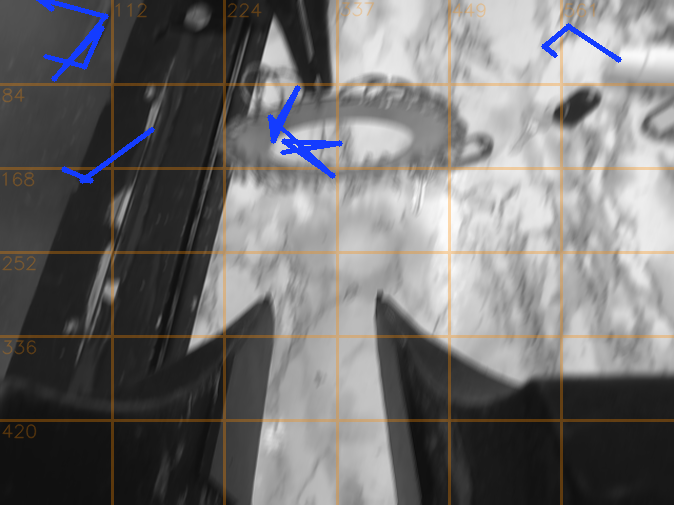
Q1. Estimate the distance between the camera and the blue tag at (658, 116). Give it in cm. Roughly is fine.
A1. 33

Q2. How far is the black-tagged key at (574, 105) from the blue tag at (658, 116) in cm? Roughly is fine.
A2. 6

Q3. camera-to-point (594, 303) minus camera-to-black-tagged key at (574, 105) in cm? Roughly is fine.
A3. -5

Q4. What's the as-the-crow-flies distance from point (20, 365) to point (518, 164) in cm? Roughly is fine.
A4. 44

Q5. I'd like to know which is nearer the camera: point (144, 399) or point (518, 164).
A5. point (144, 399)

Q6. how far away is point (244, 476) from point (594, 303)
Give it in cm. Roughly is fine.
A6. 29

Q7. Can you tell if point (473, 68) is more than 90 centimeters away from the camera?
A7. No

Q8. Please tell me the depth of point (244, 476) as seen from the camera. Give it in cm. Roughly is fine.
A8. 10

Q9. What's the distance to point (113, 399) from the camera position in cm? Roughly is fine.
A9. 7

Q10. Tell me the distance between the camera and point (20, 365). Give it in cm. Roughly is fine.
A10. 33

